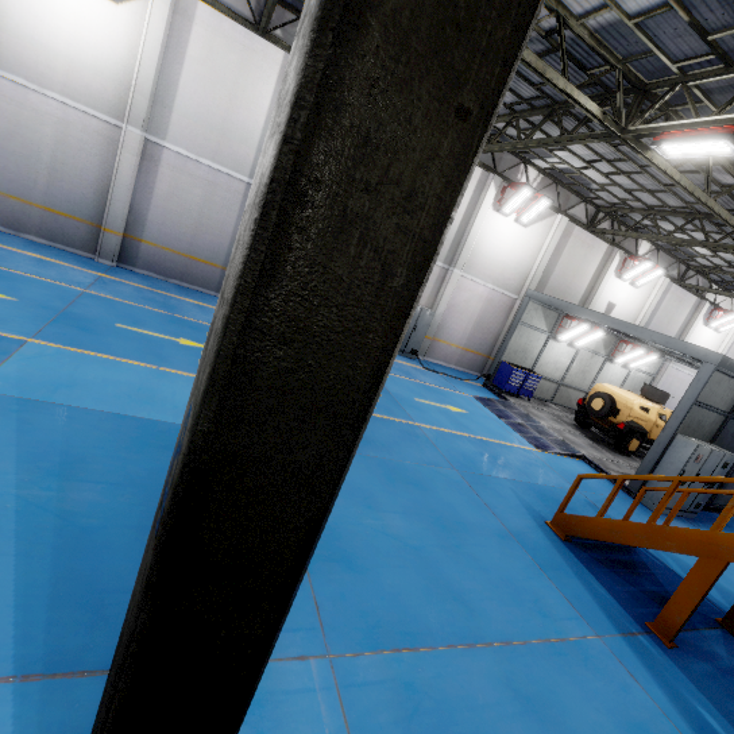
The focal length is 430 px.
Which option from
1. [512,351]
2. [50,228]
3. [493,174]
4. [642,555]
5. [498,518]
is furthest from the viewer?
[512,351]

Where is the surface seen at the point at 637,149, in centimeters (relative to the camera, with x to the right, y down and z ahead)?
(640, -512, 1001)

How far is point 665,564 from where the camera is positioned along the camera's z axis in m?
8.57

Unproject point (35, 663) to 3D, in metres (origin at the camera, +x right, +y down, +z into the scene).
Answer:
(-2.38, 2.15, 3.19)

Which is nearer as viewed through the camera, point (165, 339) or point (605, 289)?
point (165, 339)

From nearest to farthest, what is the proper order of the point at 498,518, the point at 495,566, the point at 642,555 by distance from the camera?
1. the point at 495,566
2. the point at 498,518
3. the point at 642,555

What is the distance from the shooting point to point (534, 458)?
11985mm

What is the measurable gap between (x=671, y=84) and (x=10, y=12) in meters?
16.0

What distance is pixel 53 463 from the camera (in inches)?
202

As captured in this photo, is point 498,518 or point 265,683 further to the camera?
point 498,518

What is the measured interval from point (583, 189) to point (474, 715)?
1964cm

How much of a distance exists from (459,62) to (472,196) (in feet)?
58.9

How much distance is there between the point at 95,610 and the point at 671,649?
7.38m

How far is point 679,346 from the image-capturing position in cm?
1177

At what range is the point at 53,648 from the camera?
331 cm

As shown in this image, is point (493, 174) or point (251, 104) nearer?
point (251, 104)

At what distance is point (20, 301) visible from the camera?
9.05m

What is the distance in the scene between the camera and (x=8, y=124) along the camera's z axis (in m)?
12.5

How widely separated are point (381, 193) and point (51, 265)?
1405 cm

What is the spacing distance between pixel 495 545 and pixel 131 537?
17.2 ft

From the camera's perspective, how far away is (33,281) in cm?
1036

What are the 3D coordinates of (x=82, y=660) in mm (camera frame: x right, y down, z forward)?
(-2127, 2215, 3302)

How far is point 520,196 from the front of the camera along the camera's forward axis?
17.0 metres
